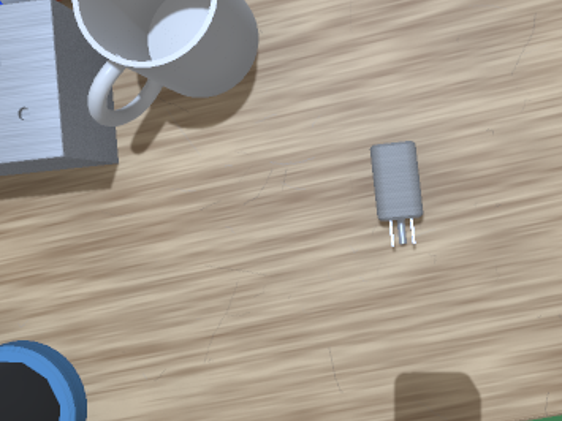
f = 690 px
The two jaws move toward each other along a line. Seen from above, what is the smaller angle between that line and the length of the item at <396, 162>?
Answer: 83°
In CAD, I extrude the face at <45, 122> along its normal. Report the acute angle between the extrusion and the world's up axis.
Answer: 0°
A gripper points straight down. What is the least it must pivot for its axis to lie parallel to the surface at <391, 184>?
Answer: 90°
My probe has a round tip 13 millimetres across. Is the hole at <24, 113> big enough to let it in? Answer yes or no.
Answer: no
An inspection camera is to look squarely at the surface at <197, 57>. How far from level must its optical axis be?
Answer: 0°
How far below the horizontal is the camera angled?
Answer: 81°
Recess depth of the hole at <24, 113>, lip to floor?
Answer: 3 millimetres
